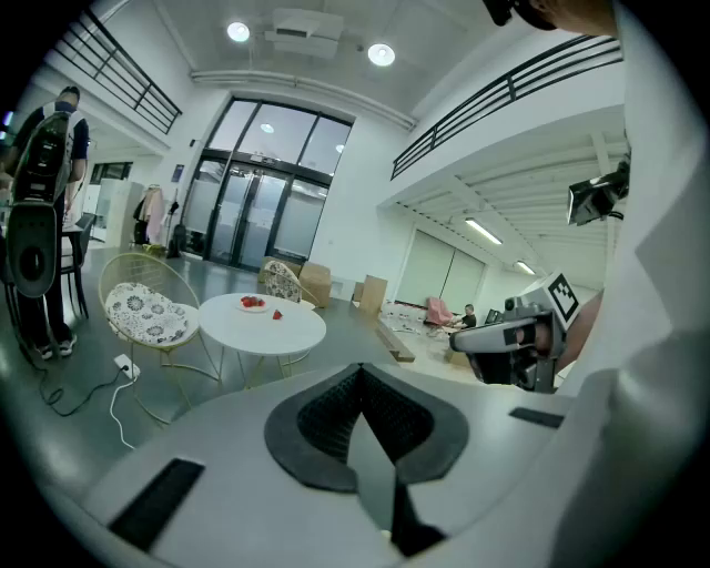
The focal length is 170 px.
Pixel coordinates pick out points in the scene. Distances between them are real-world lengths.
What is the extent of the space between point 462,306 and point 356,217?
4617 mm

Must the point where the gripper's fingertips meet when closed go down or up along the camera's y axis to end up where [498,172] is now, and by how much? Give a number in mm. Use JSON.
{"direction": "up", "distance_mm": 1460}

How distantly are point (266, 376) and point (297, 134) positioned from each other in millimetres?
5003

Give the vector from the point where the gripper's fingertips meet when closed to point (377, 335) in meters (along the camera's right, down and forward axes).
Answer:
(0.318, 0.775, 2.470)

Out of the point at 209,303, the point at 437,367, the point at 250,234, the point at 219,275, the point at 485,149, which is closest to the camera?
the point at 209,303

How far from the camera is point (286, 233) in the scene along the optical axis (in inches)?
147.18

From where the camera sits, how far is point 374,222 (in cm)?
392.0

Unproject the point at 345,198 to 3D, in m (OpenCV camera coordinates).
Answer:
(-0.265, -1.972, 3.636)

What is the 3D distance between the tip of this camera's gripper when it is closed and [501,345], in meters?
0.163

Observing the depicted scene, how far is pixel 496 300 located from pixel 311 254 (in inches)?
257.48

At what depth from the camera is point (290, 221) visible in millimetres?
3704

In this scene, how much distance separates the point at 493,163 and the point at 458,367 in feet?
10.376

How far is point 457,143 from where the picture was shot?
57.65 inches

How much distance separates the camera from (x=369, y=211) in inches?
150.95

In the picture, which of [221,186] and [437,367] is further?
[221,186]

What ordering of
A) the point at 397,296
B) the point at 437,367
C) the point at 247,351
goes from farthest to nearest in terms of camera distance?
the point at 397,296 > the point at 437,367 > the point at 247,351

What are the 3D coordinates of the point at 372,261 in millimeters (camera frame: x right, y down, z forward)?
(372, -543, 4098)

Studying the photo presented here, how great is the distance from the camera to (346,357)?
1.665 metres

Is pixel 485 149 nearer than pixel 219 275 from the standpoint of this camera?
Yes

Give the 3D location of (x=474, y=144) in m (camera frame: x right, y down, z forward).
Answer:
(1.197, -1.419, 1.216)

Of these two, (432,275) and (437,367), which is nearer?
(437,367)

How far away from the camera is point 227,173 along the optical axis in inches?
119.74

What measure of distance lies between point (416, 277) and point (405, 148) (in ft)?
11.790

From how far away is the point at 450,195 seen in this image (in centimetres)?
262.3

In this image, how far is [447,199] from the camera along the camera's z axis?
9.163 feet

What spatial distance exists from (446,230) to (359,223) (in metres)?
2.607

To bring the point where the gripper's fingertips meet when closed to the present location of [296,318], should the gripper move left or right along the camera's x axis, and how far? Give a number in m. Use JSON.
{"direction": "left", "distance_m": 0.260}
